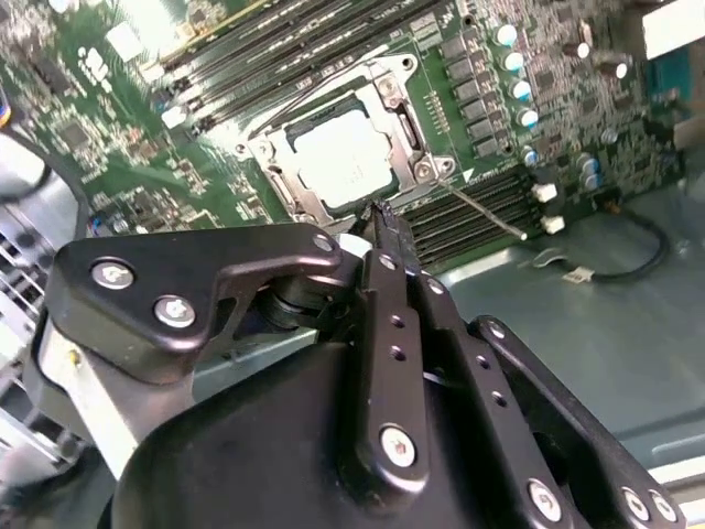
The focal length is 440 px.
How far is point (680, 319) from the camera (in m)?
0.175
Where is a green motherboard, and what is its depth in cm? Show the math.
Pixel: (199, 115)
Endpoints: (30, 135), (657, 135)
Size in pixels = 657 - 30 = 627 px
Real size ≈ 32.5 cm
Depth = focal length * real size / size in pixels = 440 * 32.5 / 627 = 22.8 cm
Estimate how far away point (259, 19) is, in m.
0.196
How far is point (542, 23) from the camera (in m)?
0.199
